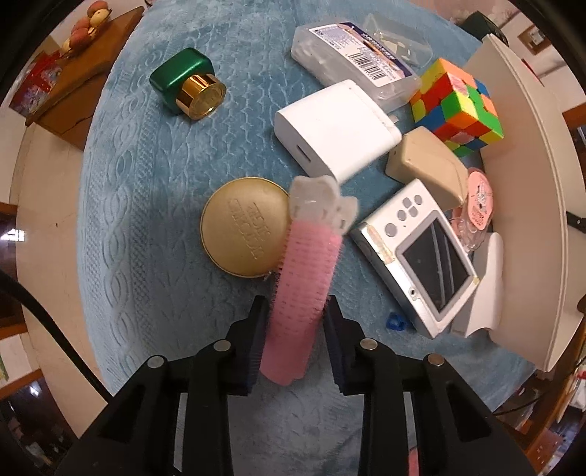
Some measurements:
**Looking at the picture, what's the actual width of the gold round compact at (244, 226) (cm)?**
Maybe 4.4 cm.

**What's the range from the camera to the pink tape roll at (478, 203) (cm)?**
Around 12.6 cm.

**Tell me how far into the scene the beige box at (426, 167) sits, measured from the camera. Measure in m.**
It's about 0.113 m away.

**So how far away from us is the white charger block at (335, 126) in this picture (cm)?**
The depth is 10.2 cm.

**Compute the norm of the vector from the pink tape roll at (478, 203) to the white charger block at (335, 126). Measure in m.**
Somewhere around 0.124 m.

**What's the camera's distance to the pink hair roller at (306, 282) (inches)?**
About 4.1 in from the camera.

